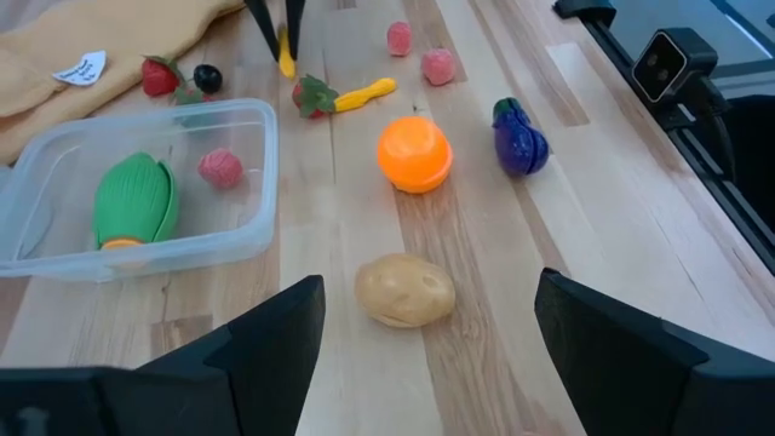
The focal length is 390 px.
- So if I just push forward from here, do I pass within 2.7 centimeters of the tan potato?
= No.
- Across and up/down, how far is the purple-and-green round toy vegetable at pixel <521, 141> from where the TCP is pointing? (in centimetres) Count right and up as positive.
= [8.3, 1.4]
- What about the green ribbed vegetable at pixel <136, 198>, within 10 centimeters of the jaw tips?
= No.
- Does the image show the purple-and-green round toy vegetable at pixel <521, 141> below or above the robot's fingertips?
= Above.
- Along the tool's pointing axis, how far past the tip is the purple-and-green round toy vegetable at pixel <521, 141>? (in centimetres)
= 18.9
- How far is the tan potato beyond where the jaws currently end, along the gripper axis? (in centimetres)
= 10.1
